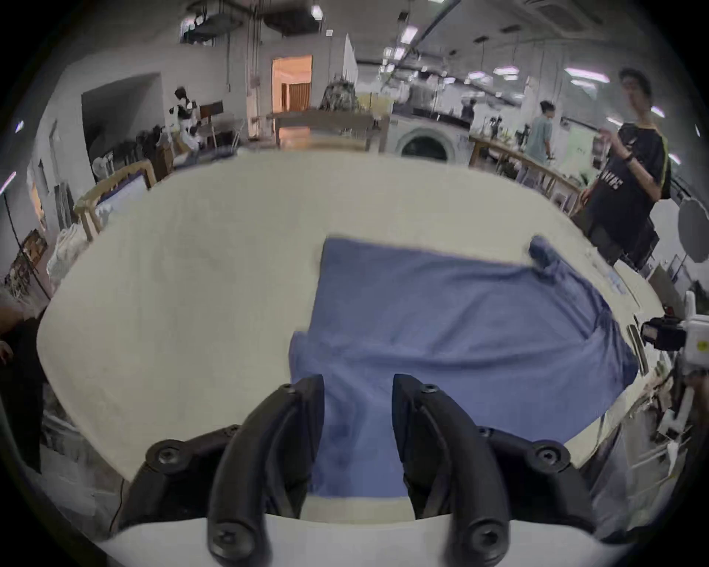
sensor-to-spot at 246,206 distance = 408mm
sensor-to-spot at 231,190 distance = 467mm
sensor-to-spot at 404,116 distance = 1064mm
